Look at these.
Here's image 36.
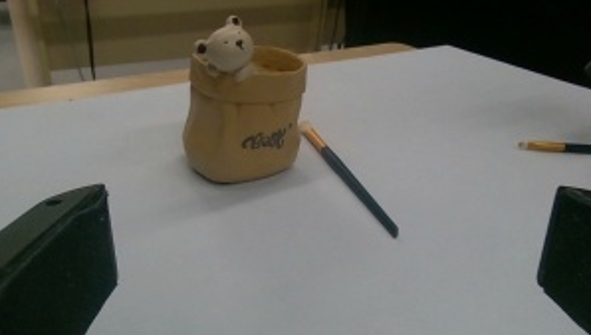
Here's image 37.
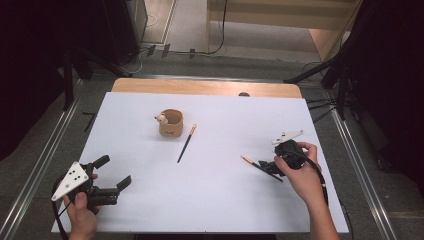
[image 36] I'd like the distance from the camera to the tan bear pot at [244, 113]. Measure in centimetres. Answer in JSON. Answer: {"estimate_cm": 27.0}
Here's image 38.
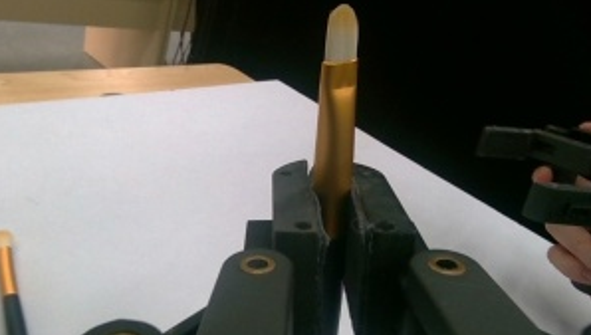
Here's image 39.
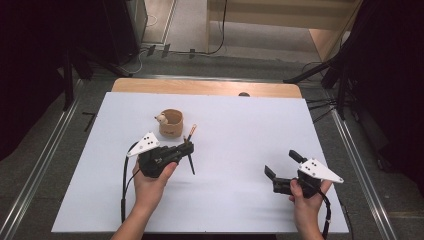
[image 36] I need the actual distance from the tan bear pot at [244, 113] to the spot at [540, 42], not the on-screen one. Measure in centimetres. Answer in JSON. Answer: {"estimate_cm": 111.2}
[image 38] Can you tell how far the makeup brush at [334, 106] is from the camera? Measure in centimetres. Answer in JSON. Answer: {"estimate_cm": 9.0}
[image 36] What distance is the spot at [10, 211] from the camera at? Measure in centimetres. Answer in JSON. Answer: {"estimate_cm": 24.2}
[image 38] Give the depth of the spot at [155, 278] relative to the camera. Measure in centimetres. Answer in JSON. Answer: {"estimate_cm": 24.7}
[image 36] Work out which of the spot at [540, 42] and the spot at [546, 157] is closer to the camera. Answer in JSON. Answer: {"estimate": "spot at [546, 157]"}
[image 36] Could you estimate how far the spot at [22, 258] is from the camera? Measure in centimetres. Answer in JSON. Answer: {"estimate_cm": 6.3}
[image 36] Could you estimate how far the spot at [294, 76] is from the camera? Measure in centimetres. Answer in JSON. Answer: {"estimate_cm": 27.8}
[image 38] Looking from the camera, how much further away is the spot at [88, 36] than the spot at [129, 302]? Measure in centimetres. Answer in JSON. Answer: {"estimate_cm": 189.9}
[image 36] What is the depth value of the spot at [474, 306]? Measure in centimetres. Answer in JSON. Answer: {"estimate_cm": 21.8}
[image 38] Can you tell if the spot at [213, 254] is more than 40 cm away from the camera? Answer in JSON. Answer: {"estimate": false}
